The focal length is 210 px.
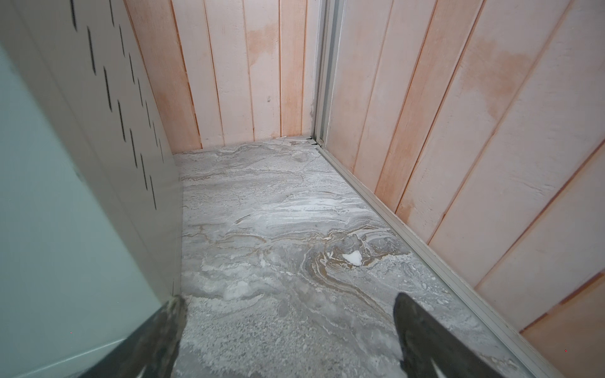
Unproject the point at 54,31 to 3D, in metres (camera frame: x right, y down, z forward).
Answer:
(-0.100, -0.062, 0.090)

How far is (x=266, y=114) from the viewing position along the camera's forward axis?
19.41 inches

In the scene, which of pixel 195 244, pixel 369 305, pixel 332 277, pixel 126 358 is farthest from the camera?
pixel 195 244

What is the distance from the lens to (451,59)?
251 mm

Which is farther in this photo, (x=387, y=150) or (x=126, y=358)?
(x=387, y=150)

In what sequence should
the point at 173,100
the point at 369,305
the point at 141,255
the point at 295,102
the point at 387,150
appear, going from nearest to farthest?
1. the point at 141,255
2. the point at 369,305
3. the point at 387,150
4. the point at 173,100
5. the point at 295,102

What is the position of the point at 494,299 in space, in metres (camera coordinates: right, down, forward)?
(0.239, 0.123, 0.243)

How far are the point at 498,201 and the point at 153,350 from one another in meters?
0.317

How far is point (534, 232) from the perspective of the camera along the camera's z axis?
205mm

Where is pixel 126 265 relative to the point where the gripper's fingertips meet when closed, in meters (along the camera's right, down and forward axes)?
(-0.093, -0.007, 0.029)

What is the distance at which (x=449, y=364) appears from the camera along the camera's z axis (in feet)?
0.210

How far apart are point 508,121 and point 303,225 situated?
0.239 metres

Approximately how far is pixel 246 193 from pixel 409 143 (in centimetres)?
25.9

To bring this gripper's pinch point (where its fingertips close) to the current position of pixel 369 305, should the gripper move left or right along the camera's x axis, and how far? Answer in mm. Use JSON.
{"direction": "right", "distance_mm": 78}

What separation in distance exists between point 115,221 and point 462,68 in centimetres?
35.0

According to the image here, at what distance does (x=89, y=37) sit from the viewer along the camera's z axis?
0.123 metres

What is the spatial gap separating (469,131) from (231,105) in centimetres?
40.9

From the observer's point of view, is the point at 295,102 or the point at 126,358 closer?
the point at 126,358

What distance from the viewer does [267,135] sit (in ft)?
1.702

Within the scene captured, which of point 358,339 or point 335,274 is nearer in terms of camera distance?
point 358,339

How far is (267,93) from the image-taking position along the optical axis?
1.539 ft

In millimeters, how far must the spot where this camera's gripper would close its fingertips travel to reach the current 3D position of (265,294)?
124

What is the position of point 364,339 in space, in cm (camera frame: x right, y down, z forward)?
(6.5, 12.2, 17.7)

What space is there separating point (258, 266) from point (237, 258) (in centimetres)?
2.6

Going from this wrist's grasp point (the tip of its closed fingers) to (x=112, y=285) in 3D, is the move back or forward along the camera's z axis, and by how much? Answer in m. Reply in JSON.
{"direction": "forward", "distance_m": 0.033}

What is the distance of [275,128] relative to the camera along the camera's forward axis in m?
0.517

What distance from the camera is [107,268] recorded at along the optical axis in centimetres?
12.0
